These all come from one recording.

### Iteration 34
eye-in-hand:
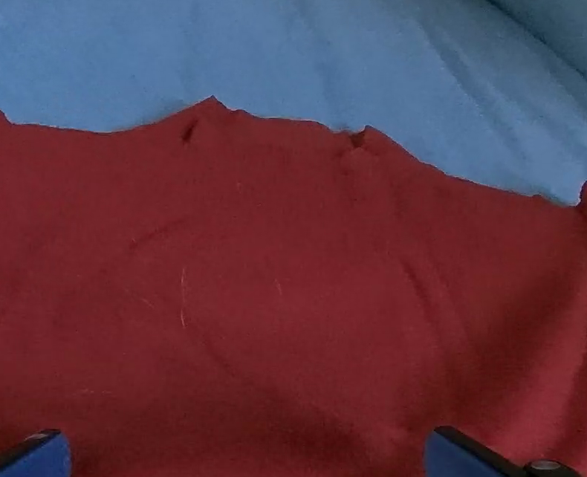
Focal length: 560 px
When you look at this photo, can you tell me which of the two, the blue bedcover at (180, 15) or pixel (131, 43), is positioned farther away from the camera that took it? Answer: blue bedcover at (180, 15)

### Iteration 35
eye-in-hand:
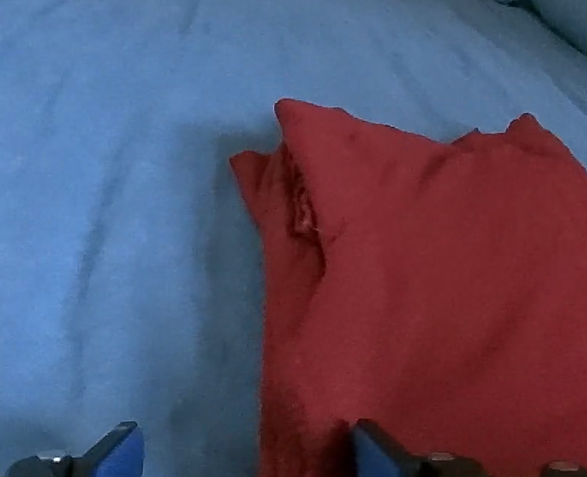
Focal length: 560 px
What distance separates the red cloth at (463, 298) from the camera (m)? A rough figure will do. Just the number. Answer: 0.21
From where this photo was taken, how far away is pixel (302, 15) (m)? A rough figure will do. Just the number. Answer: 0.64
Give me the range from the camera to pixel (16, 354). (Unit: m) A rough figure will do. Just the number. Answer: 0.19
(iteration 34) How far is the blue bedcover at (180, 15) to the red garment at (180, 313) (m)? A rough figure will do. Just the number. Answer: 0.32
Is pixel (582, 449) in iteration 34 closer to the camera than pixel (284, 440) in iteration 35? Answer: no
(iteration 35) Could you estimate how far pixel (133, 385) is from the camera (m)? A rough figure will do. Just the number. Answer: 0.19
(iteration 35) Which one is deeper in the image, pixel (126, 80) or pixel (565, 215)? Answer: pixel (126, 80)
